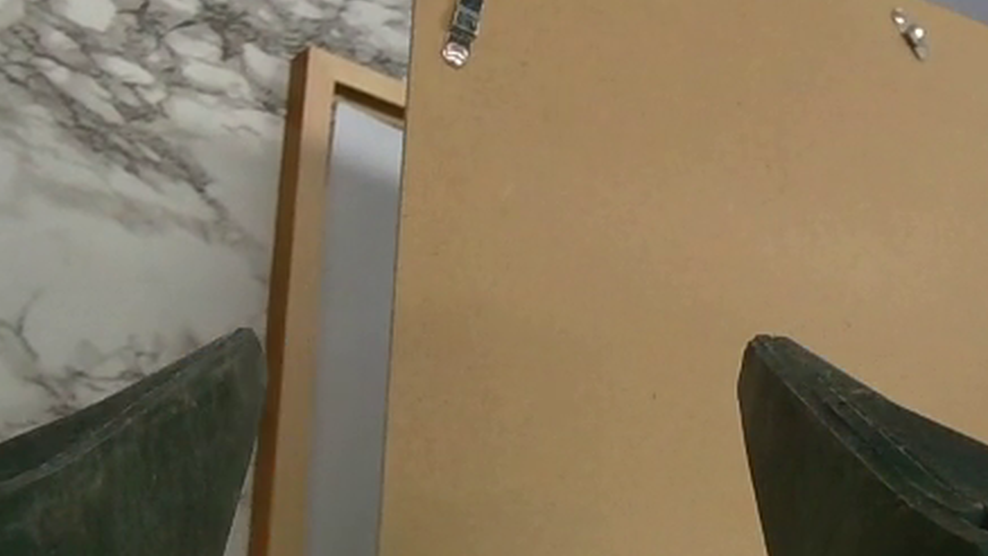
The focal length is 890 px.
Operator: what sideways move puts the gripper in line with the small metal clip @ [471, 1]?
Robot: 14 mm left
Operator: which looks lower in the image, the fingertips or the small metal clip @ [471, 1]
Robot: the fingertips
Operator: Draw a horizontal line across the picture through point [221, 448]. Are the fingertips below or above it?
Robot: above
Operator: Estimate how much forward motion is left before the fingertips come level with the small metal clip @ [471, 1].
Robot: 133 mm
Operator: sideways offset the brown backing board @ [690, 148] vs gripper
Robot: 53 mm right
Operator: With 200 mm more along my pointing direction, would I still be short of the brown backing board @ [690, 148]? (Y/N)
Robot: N
